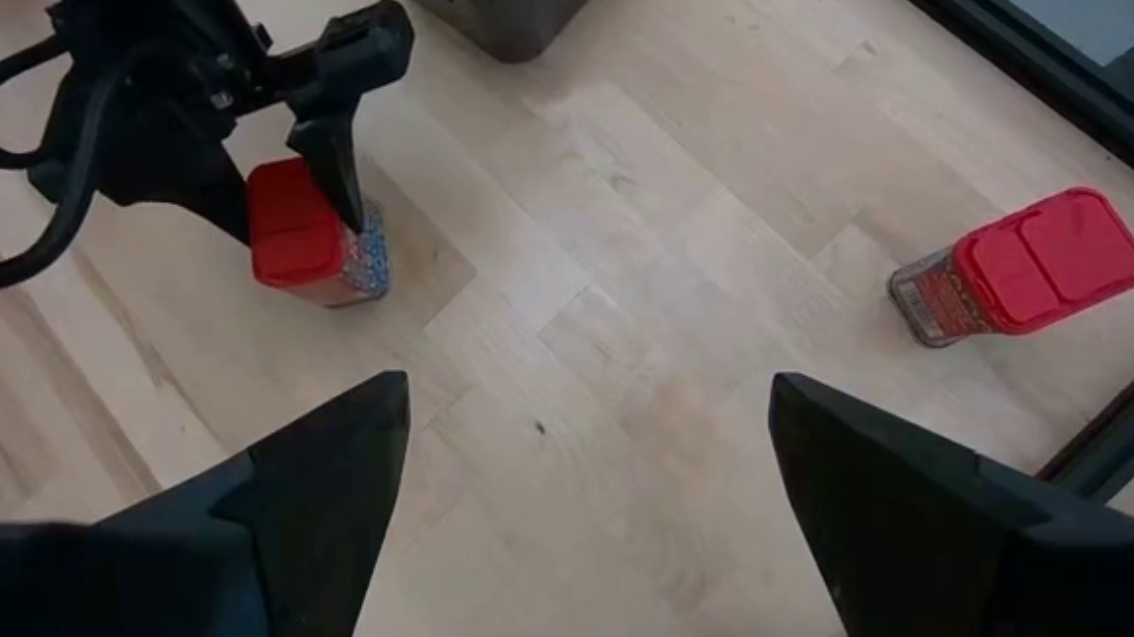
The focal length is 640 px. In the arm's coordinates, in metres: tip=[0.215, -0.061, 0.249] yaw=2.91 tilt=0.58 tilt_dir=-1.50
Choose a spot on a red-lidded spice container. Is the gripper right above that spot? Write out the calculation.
Red-lidded spice container: at (1052, 260)
Where the gripper would land: (637, 406)
Gap right in the picture ~ 0.177 m
Gap up in the picture ~ 0.059 m
Picture right, in the arm's axes = (cos(yaw), sin(yaw)) = (cos(2.91), sin(2.91)) = (-0.973, 0.230)
Picture up, in the arm's axes = (-sin(yaw), cos(yaw)) = (-0.230, -0.973)
Move = gap right * picture right + gap up * picture up = 0.177 * (-0.973, 0.230) + 0.059 * (-0.230, -0.973) = (-0.186, -0.017) m
Target = tip + move = (0.215, -0.061) + (-0.186, -0.017) = (0.029, -0.078) m
Distance to move = sqrt((-0.186)**2 + (-0.017)**2) = 0.187 m
Lined up (within 0.02 m)? 0.187 >= 0.02, so no
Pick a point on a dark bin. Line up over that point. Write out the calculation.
Dark bin: at (511, 24)
Where the gripper would land: (637, 406)
Gap right in the picture ~ -0.061 m
Gap up in the picture ~ 0.211 m
Picture right, in the arm's axes = (cos(yaw), sin(yaw)) = (cos(2.91), sin(2.91)) = (-0.973, 0.230)
Picture up, in the arm's axes = (-sin(yaw), cos(yaw)) = (-0.230, -0.973)
Move = gap right * picture right + gap up * picture up = -0.061 * (-0.973, 0.230) + 0.211 * (-0.230, -0.973) = (0.011, -0.219) m
Target = tip + move = (0.215, -0.061) + (0.011, -0.219) = (0.226, -0.280) m
Distance to move = sqrt(0.011**2 + (-0.219)**2) = 0.219 m
Lined up to begin with (within 0.02 m)? 0.219 >= 0.02, so no
